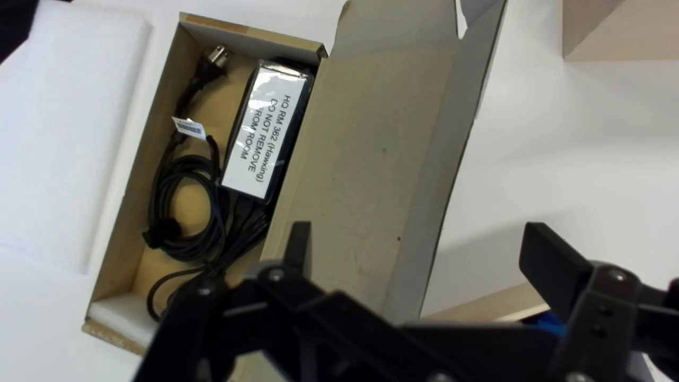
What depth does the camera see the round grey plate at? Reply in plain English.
I can't find the round grey plate in this picture.

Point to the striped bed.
This image doesn't seem to have a striped bed in it.

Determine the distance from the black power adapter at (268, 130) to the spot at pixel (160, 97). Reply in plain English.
~9.7 centimeters

